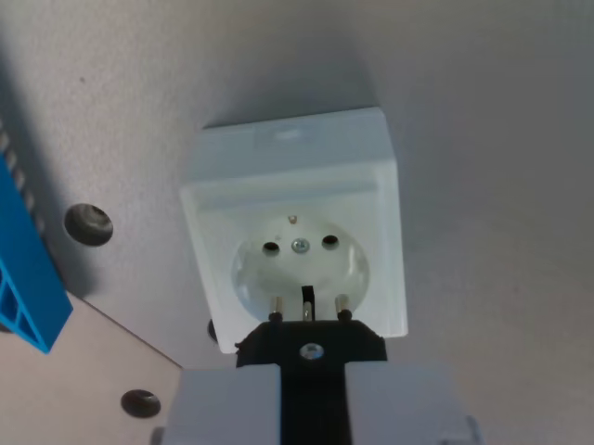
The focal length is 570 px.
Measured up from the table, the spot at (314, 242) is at 32 mm.
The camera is 186 mm above the table.
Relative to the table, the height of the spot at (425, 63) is 0 mm.
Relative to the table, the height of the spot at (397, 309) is 48 mm.
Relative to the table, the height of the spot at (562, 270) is 0 mm.
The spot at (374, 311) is 49 mm above the table.
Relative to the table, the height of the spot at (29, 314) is 30 mm.
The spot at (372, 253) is 49 mm above the table.
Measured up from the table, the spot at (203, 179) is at 43 mm.
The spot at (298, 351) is 96 mm above the table.
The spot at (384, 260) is 48 mm above the table.
